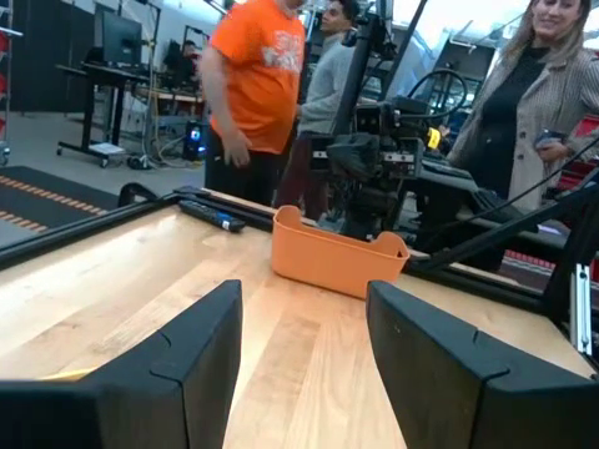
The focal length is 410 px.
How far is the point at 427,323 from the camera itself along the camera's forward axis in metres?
0.08

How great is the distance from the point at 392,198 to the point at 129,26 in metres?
4.05

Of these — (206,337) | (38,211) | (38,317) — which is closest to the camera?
(206,337)

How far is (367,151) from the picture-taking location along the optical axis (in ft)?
1.92

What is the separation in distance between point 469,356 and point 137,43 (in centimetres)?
455.1

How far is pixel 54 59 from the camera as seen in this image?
13.444ft

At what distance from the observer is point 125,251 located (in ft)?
1.86

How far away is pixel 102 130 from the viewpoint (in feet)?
14.07

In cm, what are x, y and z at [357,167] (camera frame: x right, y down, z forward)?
(8.2, -8.1, 58.8)

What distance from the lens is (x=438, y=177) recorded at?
1153 millimetres

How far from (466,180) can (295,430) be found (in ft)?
3.25

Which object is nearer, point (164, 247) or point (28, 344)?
point (28, 344)

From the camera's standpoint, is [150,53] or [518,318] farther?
[150,53]

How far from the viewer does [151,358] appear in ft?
0.20

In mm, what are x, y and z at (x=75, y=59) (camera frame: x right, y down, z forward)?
(-2437, -1798, 4238)

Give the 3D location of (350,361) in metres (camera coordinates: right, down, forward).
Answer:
(0.056, 0.152, 0.452)

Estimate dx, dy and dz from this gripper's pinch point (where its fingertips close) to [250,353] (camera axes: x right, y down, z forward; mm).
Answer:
(-56, 115, 309)

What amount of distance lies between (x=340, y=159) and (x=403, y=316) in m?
0.52

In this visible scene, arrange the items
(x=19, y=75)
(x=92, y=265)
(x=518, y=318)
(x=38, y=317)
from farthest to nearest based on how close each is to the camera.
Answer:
1. (x=19, y=75)
2. (x=518, y=318)
3. (x=92, y=265)
4. (x=38, y=317)

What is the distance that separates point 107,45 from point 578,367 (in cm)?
424.9

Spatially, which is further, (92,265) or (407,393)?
(92,265)

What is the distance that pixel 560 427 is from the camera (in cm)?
4.7

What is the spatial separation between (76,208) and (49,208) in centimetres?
17.4

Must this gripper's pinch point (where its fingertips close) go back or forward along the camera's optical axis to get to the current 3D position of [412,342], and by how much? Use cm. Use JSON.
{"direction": "back", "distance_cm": 2.8}

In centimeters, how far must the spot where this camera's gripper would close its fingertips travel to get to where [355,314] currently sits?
46.8

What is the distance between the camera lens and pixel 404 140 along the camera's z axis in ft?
2.03

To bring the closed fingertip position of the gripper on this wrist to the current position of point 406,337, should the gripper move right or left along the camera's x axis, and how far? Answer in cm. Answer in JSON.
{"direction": "right", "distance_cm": 1.8}
